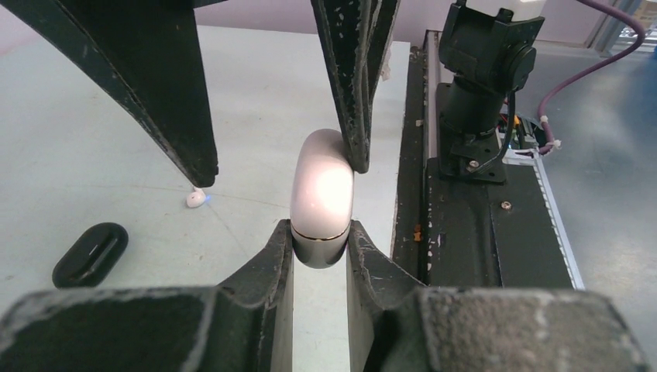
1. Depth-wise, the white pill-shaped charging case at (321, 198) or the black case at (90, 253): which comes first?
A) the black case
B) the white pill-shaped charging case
B) the white pill-shaped charging case
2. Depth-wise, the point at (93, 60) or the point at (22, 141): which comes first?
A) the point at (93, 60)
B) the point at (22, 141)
A) the point at (93, 60)
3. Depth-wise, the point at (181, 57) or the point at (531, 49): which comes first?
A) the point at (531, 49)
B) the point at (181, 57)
B) the point at (181, 57)
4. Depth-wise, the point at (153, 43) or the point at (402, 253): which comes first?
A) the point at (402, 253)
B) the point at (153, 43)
B) the point at (153, 43)
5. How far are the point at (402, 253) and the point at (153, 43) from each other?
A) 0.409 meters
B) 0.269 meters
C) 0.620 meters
B) 0.269 meters
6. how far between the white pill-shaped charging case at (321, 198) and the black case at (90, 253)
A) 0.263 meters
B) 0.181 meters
A) 0.263 meters
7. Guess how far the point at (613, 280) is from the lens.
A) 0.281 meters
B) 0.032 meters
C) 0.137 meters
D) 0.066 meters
A) 0.281 meters
